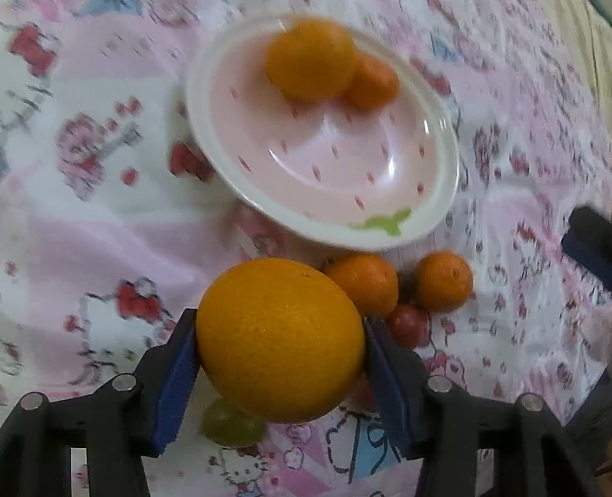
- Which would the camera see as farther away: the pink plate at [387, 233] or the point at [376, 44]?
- The point at [376, 44].
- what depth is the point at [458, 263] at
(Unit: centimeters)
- ~20.2 centimeters.
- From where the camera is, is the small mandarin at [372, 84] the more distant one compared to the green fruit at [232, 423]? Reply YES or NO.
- YES.
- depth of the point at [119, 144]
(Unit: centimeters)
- ~16.0 centimeters.
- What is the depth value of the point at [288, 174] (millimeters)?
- ~203 millimeters.
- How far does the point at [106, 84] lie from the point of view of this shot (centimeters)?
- ~15.9 centimeters.
